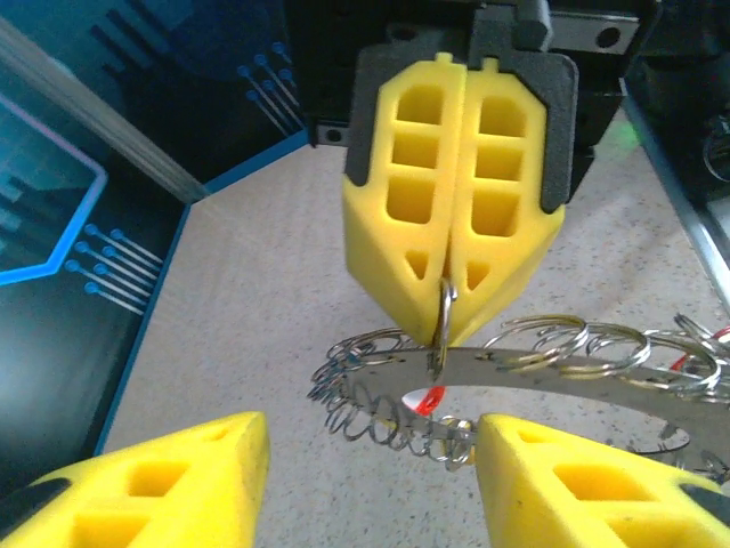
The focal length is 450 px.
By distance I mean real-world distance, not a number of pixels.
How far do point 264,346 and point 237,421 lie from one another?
1.500 ft

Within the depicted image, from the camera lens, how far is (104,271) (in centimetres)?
71.7

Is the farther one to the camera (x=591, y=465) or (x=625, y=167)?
(x=625, y=167)

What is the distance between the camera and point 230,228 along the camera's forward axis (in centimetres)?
72.5

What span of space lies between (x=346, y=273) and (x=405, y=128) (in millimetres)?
416

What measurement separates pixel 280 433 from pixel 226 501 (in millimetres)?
399

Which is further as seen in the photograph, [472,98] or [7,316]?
[7,316]

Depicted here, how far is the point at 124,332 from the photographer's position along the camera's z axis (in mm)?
717

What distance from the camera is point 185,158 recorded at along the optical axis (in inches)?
33.80

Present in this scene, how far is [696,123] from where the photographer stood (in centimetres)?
36.1

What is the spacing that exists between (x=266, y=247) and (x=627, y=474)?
603mm

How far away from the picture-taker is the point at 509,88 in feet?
0.34

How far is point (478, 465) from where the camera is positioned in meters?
0.09

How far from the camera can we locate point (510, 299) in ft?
0.36

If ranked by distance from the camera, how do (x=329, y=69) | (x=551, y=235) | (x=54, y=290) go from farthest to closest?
(x=54, y=290)
(x=329, y=69)
(x=551, y=235)

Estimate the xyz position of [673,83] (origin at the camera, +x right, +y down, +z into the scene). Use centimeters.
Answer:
(24.1, -14.8, 34.3)

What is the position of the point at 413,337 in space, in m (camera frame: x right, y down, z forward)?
(0.011, 0.015, 0.105)
